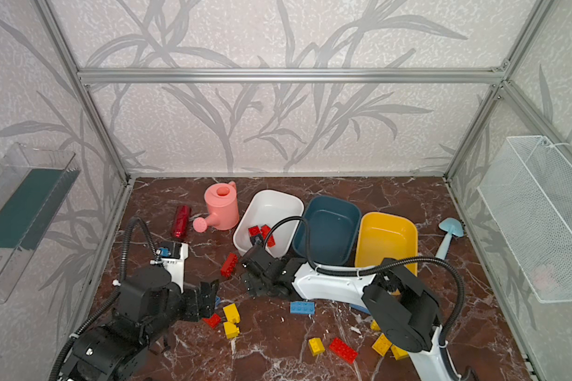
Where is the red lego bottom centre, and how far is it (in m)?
(339, 347), 0.832 m
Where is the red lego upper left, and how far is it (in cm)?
(227, 270), 96.5 cm
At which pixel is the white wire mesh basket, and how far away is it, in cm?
(562, 254), 77.2 cm
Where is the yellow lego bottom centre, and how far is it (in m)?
(317, 347), 0.829 m
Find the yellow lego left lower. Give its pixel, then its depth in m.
(232, 331), 0.860 m
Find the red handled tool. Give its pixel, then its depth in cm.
(181, 220), 106.3 cm
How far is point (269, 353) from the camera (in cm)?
84.7
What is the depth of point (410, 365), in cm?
82.9
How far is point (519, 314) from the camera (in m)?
0.943
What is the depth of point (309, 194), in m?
1.178
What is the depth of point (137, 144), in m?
1.162
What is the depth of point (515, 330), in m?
0.923
